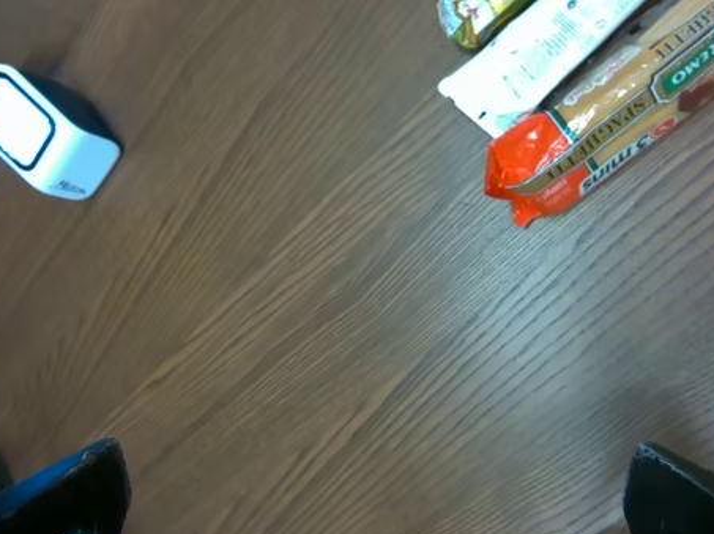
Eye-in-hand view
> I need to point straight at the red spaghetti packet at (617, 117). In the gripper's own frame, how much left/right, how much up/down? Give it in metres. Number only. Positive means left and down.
[-0.15, -0.03]
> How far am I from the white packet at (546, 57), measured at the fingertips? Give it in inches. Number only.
13
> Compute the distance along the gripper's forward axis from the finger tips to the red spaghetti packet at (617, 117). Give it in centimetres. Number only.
25
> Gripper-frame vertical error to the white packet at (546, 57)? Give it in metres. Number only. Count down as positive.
-0.07
